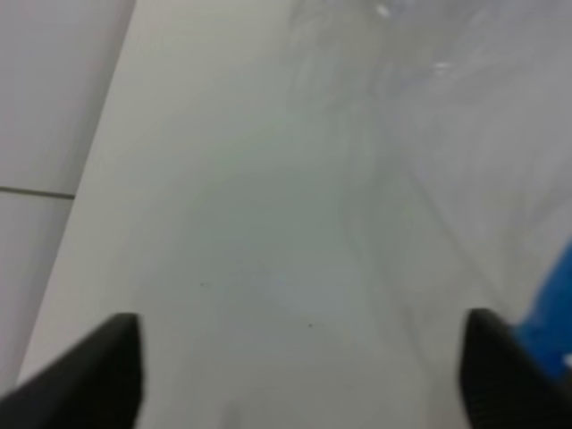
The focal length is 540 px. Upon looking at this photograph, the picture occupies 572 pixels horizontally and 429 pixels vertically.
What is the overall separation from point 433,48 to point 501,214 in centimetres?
6.4

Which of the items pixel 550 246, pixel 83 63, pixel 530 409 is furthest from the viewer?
pixel 83 63

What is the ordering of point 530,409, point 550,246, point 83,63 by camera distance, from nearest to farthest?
point 530,409, point 550,246, point 83,63

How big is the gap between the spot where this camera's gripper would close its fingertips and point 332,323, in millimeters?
75

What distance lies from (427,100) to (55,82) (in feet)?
0.821

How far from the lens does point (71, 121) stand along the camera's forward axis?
0.347 metres

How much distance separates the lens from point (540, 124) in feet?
0.556

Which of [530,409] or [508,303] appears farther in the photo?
[508,303]

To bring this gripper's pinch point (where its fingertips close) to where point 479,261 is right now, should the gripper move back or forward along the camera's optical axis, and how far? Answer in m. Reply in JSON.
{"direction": "forward", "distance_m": 0.047}

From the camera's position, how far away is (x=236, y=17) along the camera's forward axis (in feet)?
0.794

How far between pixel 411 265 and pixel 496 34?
8.1cm

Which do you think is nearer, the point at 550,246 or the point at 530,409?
the point at 530,409

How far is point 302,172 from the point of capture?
0.691 feet

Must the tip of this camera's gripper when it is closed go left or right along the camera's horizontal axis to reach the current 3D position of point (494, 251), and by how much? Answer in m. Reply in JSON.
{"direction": "right", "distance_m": 0.060}

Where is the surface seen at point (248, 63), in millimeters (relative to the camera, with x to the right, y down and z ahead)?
(-18, -66, 233)

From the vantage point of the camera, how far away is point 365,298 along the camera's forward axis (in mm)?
191

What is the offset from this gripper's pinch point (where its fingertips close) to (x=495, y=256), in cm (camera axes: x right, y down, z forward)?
(6.0, -1.8, 4.5)

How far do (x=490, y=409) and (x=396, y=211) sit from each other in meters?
0.107

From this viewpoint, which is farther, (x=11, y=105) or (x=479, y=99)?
(x=11, y=105)

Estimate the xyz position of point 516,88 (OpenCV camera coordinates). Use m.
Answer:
(0.072, -0.041, 0.175)

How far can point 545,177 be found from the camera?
166mm

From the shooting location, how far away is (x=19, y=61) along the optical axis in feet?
1.074

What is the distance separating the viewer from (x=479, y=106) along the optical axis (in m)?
0.179

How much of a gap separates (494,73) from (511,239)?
2.17 inches

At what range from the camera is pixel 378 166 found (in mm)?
193

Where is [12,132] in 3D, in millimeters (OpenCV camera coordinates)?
(-178, -55, 351)
